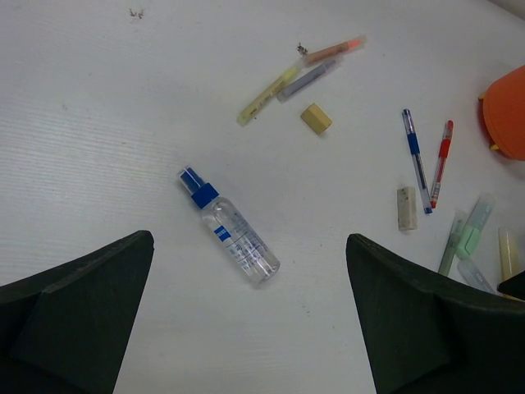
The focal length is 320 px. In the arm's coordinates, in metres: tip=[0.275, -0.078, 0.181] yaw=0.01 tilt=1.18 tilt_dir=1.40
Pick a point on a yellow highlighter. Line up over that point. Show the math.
Yellow highlighter: at (256, 106)
Where the gripper would land: (182, 261)
Offset right in the picture ~ 0.067 m
Offset up in the picture ~ 0.170 m
Picture right, in the arm's axes = (cos(yaw), sin(yaw)) = (cos(0.01), sin(0.01)) = (1.000, 0.010)
Picture up, in the arm's axes = (-sin(yaw), cos(yaw)) = (-0.010, 1.000)
Move = offset right * picture right + offset up * picture up = 0.067 * (1.000, 0.010) + 0.170 * (-0.010, 1.000) = (0.065, 0.171) m
Target = tip + move = (0.275, -0.078) + (0.065, 0.171) = (0.340, 0.093) m
Distance to move = sqrt(0.065**2 + 0.171**2) = 0.183 m
Already lined up (within 0.02 m)? 0.183 >= 0.02, so no
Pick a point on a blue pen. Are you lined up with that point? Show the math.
Blue pen: at (408, 123)
Where the gripper would land: (182, 261)
Offset right in the picture ~ 0.297 m
Offset up in the picture ~ 0.200 m
Picture right, in the arm's axes = (cos(yaw), sin(yaw)) = (cos(0.01), sin(0.01)) = (1.000, 0.010)
Picture up, in the arm's axes = (-sin(yaw), cos(yaw)) = (-0.010, 1.000)
Move = offset right * picture right + offset up * picture up = 0.297 * (1.000, 0.010) + 0.200 * (-0.010, 1.000) = (0.295, 0.203) m
Target = tip + move = (0.275, -0.078) + (0.295, 0.203) = (0.570, 0.125) m
Distance to move = sqrt(0.295**2 + 0.203**2) = 0.358 m
Lined up (within 0.02 m)? 0.358 >= 0.02, so no
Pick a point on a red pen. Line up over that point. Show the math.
Red pen: at (447, 135)
Where the gripper would land: (182, 261)
Offset right in the picture ~ 0.374 m
Offset up in the picture ~ 0.196 m
Picture right, in the arm's axes = (cos(yaw), sin(yaw)) = (cos(0.01), sin(0.01)) = (1.000, 0.010)
Picture up, in the arm's axes = (-sin(yaw), cos(yaw)) = (-0.010, 1.000)
Move = offset right * picture right + offset up * picture up = 0.374 * (1.000, 0.010) + 0.196 * (-0.010, 1.000) = (0.372, 0.200) m
Target = tip + move = (0.275, -0.078) + (0.372, 0.200) = (0.647, 0.122) m
Distance to move = sqrt(0.372**2 + 0.200**2) = 0.422 m
Already lined up (within 0.02 m)? 0.422 >= 0.02, so no
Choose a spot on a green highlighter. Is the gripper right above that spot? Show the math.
Green highlighter: at (471, 234)
Where the gripper would land: (182, 261)
Offset right in the picture ~ 0.387 m
Offset up in the picture ~ 0.049 m
Picture right, in the arm's axes = (cos(yaw), sin(yaw)) = (cos(0.01), sin(0.01)) = (1.000, 0.010)
Picture up, in the arm's axes = (-sin(yaw), cos(yaw)) = (-0.010, 1.000)
Move = offset right * picture right + offset up * picture up = 0.387 * (1.000, 0.010) + 0.049 * (-0.010, 1.000) = (0.387, 0.053) m
Target = tip + move = (0.275, -0.078) + (0.387, 0.053) = (0.662, -0.025) m
Distance to move = sqrt(0.387**2 + 0.053**2) = 0.391 m
Lined up (within 0.02 m)? 0.391 >= 0.02, so no
